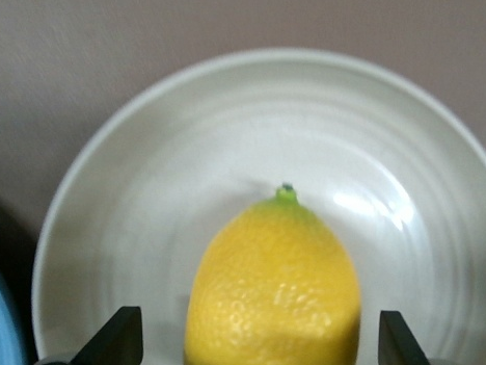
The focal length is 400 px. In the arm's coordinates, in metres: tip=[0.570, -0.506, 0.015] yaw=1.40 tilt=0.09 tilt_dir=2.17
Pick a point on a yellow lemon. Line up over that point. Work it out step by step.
Yellow lemon: at (274, 309)
Where the gripper would land: (261, 329)
Offset right in the image ≈ 0.005 m
Offset up in the image ≈ 0.022 m
Image right, in the arm's axes = (cos(yaw), sin(yaw)) = (cos(1.40), sin(1.40)) = (0.170, 0.985)
Image up, in the arm's axes = (-sin(yaw), cos(yaw)) = (-0.985, 0.170)
Move = offset right · image right + offset up · image up = 0.005 · (0.170, 0.985) + 0.022 · (-0.985, 0.170) = (-0.021, 0.009) m
New position = tip + move = (0.570, -0.506) + (-0.021, 0.009) = (0.549, -0.497) m
Distance to move = √((-0.021)² + 0.009²) = 0.023 m
Lined up already (within 0.02 m)? 0.023 ≥ 0.02, so no
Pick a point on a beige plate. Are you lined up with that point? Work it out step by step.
Beige plate: at (419, 184)
Where the gripper would land: (261, 329)
Offset right in the image ≈ 0.068 m
Offset up in the image ≈ 0.057 m
Image right, in the arm's axes = (cos(yaw), sin(yaw)) = (cos(1.40), sin(1.40)) = (0.170, 0.985)
Image up, in the arm's axes = (-sin(yaw), cos(yaw)) = (-0.985, 0.170)
Move = offset right · image right + offset up · image up = 0.068 · (0.170, 0.985) + 0.057 · (-0.985, 0.170) = (-0.045, 0.077) m
New position = tip + move = (0.570, -0.506) + (-0.045, 0.077) = (0.525, -0.429) m
Distance to move = √((-0.045)² + 0.077²) = 0.089 m
Lined up (within 0.02 m)? 0.089 ≥ 0.02, so no
